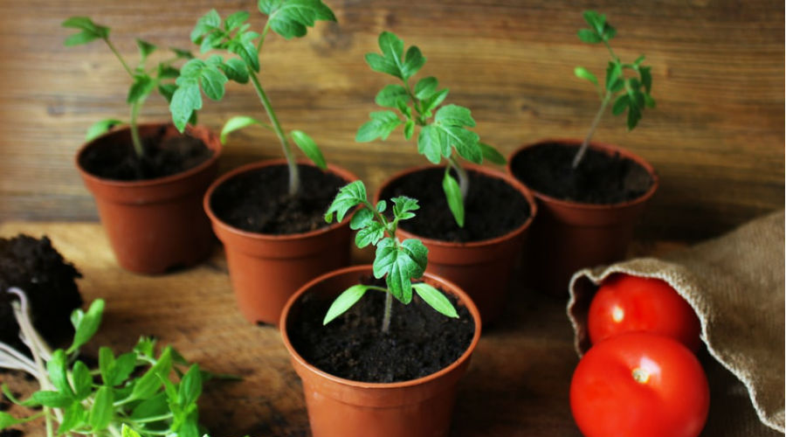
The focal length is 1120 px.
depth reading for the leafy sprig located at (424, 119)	58.0 centimetres.
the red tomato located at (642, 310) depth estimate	59.5 centimetres.
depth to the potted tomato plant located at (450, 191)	61.1 centimetres.
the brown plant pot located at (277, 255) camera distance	62.5 centimetres.
